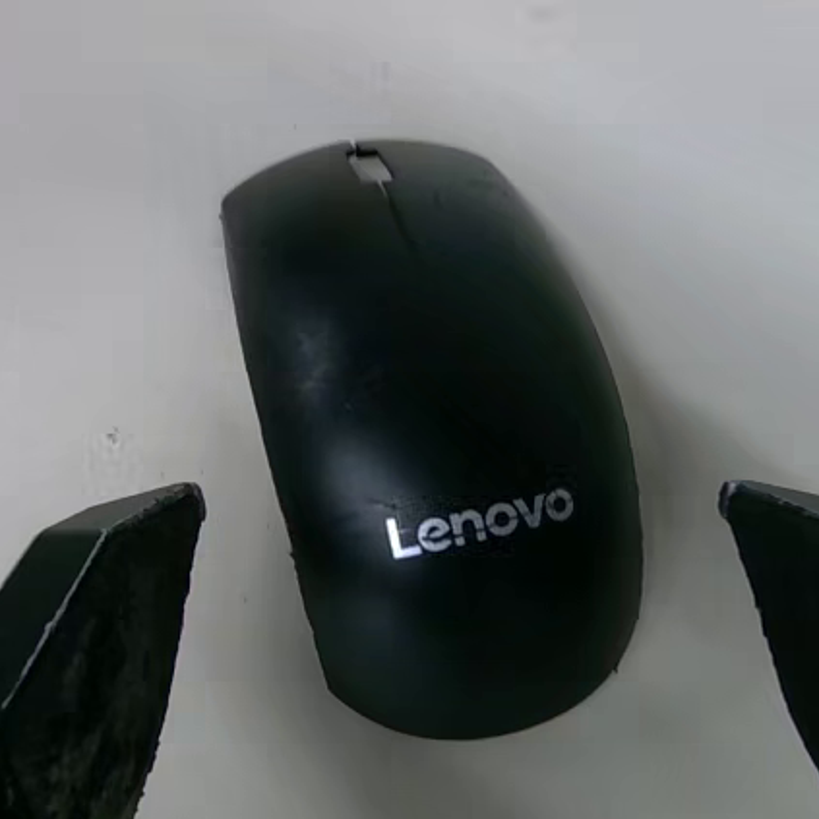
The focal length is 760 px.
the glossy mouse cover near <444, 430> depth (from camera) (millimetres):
108
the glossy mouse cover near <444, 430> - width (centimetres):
5.5
